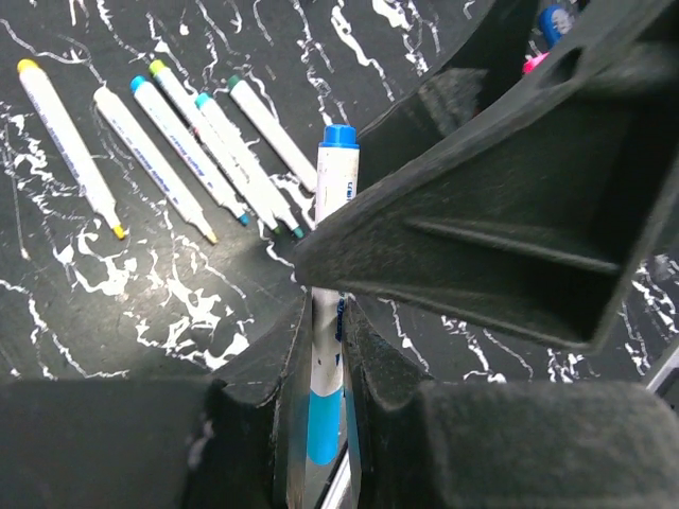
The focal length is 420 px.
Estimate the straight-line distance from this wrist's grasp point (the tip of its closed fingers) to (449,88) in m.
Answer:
0.095

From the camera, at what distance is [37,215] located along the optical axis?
23.0cm

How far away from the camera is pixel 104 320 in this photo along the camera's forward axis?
235 mm

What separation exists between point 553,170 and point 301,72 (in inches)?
9.96

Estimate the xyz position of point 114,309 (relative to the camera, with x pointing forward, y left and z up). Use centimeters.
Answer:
(23.8, 12.5, -3.0)

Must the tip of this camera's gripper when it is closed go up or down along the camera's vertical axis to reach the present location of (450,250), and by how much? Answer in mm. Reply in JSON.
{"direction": "up", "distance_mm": 21}

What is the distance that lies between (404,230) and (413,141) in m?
0.073

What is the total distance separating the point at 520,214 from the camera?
102 millimetres

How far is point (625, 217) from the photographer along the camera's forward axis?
0.091 metres

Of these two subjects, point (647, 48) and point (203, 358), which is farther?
point (203, 358)

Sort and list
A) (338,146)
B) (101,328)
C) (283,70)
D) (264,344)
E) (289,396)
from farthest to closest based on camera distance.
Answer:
(283,70) > (101,328) > (338,146) > (264,344) > (289,396)

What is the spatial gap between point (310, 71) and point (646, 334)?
0.405m

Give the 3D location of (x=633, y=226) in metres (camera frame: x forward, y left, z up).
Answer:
(0.088, -0.065, 0.007)

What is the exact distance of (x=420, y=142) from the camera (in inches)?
6.60

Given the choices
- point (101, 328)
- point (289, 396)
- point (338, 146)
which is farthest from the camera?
point (101, 328)

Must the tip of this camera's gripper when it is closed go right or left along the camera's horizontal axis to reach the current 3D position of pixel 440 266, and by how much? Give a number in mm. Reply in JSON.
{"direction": "right", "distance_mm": 31}

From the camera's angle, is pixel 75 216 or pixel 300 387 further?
pixel 75 216

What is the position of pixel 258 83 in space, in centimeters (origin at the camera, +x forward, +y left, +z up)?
(29.3, 5.2, 12.3)

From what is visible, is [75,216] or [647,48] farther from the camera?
[75,216]

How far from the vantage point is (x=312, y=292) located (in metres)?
0.144

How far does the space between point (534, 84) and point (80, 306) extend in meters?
0.242

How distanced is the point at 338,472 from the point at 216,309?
0.430 feet

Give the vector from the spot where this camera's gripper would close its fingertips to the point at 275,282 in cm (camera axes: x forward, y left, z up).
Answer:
(12.6, 3.5, 0.2)

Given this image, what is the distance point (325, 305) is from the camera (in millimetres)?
140

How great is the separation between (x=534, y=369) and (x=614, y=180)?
29.6 cm

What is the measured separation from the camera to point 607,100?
85 mm

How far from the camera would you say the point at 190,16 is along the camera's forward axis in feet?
0.926
